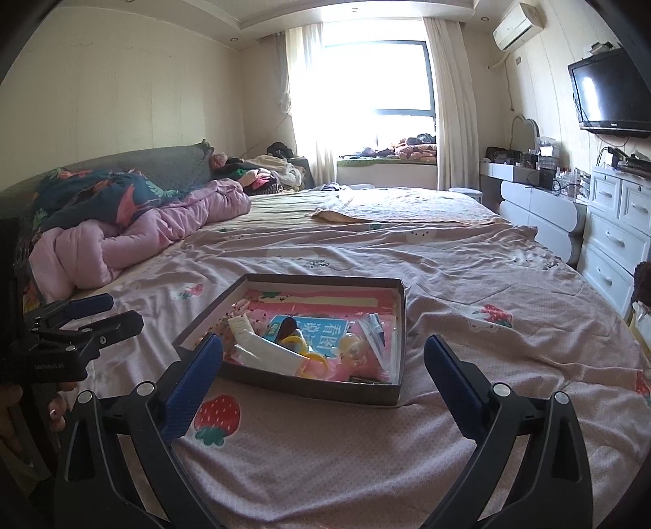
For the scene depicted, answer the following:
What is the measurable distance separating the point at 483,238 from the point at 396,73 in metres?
3.178

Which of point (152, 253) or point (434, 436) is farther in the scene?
point (152, 253)

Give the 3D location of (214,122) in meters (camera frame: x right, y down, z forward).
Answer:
(-1.250, -1.664, 2.330)

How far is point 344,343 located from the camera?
28.3cm

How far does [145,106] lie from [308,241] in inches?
83.57

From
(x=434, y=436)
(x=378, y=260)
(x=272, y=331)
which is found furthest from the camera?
(x=378, y=260)

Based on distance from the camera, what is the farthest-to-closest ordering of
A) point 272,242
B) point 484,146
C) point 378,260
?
point 484,146, point 272,242, point 378,260

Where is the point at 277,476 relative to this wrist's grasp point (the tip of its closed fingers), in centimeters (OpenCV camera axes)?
(-4.1, 14.7, 3.0)

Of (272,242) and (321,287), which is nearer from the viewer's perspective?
(321,287)

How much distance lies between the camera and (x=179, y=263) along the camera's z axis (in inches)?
25.72

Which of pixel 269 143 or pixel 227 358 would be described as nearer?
pixel 227 358

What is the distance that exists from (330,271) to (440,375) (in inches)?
17.96

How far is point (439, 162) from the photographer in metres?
2.357

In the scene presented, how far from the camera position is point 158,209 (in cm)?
87.9

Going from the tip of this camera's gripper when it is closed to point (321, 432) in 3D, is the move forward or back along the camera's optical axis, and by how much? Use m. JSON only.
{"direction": "forward", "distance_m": 0.078}

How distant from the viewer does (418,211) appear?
1009mm

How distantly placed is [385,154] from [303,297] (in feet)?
9.254

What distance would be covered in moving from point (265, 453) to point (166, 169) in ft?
7.035

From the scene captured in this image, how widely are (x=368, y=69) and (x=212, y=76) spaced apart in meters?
2.015

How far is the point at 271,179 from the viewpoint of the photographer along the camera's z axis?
2.248 m

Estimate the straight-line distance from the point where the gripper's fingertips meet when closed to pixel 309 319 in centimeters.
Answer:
26.7

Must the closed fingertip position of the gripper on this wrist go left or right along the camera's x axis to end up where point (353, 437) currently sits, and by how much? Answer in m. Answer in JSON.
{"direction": "right", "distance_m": 0.028}

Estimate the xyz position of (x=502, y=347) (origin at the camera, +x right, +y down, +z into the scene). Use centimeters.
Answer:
(24.4, 10.9, 26.2)

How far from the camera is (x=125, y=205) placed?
701 mm

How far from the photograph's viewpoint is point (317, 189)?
2529mm

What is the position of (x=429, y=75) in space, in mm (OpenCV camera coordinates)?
(1419, -2563, 2376)

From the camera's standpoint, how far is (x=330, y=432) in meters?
0.206
